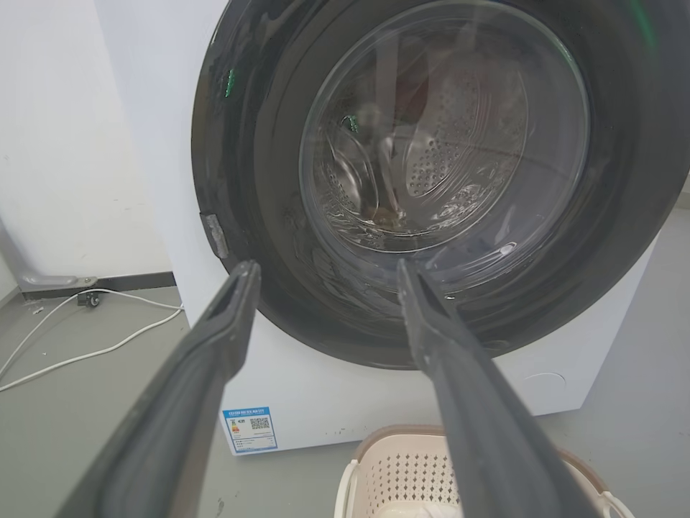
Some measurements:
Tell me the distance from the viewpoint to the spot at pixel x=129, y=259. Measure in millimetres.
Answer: 1041mm
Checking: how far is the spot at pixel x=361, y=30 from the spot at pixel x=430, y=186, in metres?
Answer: 0.204m
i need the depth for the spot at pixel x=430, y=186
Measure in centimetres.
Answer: 44.5cm
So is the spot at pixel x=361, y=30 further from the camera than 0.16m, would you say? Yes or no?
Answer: yes
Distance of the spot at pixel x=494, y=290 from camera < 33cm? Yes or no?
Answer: no
